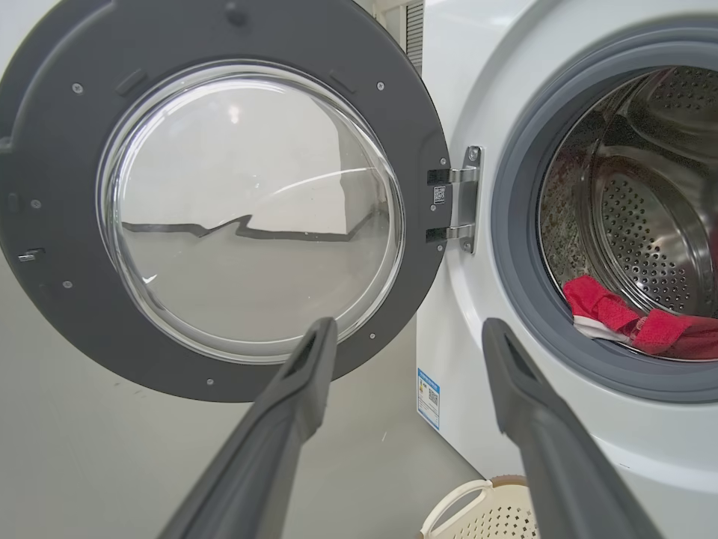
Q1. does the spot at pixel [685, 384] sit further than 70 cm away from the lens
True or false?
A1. False

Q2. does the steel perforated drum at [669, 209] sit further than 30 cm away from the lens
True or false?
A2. True

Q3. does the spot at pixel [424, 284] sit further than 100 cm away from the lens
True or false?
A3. False

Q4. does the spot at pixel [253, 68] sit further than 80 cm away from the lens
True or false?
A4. False

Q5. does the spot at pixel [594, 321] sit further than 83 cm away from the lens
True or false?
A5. False

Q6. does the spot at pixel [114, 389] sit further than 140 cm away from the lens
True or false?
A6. False

